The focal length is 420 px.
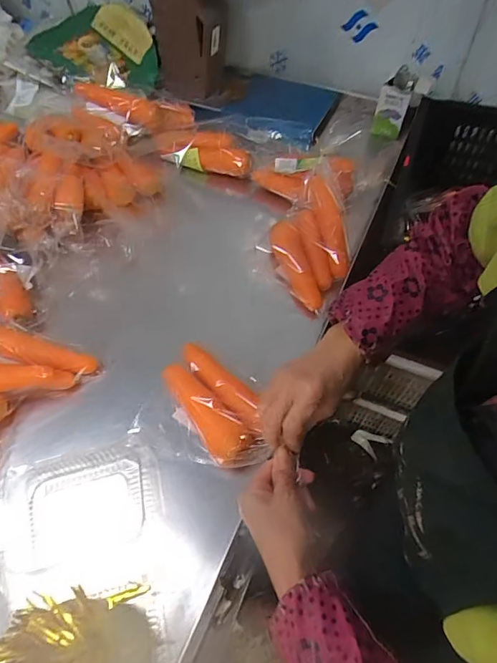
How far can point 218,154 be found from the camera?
2.727ft

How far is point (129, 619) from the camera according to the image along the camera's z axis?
48.3 centimetres

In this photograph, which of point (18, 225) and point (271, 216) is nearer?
point (18, 225)

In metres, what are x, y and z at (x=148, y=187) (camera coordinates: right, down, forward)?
(-0.197, -0.285, 0.837)

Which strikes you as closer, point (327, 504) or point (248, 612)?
point (248, 612)

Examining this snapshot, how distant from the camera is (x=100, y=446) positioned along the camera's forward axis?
0.593 m

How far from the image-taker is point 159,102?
0.931 m

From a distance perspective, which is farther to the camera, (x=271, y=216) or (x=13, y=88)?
(x=13, y=88)

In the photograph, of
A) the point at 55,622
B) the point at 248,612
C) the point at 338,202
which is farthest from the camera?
the point at 248,612

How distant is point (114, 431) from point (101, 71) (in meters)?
0.885

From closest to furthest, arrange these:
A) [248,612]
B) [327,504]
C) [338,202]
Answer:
[338,202] → [248,612] → [327,504]

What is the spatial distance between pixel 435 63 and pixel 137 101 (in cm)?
60.2

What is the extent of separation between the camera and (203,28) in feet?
2.755

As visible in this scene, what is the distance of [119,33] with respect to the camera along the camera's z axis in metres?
1.084

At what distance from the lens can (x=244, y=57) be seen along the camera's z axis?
0.956 meters

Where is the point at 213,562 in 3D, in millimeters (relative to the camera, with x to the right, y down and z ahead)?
(-44, 292, 536)

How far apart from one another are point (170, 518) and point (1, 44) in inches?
51.16

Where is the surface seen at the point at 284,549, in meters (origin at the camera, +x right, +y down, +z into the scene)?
(0.035, 0.208, 0.405)

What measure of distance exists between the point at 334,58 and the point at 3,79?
2.910 feet

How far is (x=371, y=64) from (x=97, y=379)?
0.819 meters

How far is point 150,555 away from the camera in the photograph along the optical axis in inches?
20.78

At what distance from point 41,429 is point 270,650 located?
0.959 meters

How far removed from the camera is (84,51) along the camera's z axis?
1.111m
